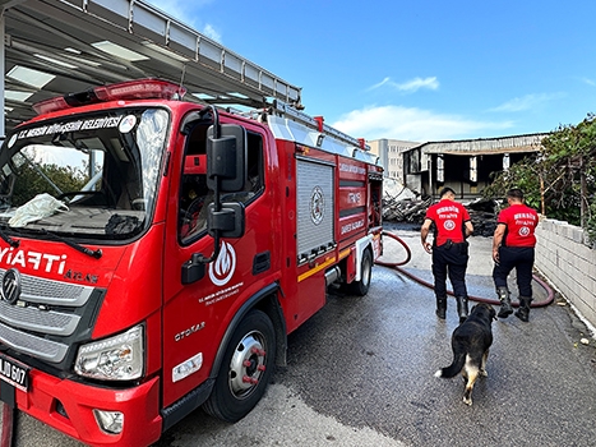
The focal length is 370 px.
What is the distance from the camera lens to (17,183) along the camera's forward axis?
2.59m

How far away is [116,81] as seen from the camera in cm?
791

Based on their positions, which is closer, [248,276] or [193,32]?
[248,276]

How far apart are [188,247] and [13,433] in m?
1.83

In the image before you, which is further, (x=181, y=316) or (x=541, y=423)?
(x=541, y=423)

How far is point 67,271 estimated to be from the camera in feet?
6.37

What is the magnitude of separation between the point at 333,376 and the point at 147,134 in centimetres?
264

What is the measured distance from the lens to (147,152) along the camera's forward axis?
211cm

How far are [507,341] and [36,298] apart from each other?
4.62 metres

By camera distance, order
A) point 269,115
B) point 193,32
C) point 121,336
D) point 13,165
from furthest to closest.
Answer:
point 193,32 → point 269,115 → point 13,165 → point 121,336

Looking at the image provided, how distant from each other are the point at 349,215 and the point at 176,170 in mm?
3494

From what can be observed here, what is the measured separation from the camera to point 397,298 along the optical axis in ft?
20.2

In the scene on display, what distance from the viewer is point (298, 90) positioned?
956 cm

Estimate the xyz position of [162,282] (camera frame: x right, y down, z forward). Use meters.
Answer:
(-0.73, 0.32, 1.97)

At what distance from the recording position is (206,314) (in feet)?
7.58

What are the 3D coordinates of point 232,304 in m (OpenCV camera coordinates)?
(-0.45, 0.56, 2.55)

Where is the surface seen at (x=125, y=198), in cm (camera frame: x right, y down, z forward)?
(-103, -15, 218)

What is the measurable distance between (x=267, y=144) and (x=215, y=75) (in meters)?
4.69

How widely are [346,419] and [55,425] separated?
6.29 ft

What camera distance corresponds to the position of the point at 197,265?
2.14m

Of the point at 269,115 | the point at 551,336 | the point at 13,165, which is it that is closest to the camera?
the point at 13,165

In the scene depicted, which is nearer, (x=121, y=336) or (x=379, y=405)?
(x=121, y=336)

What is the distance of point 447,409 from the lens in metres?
2.96
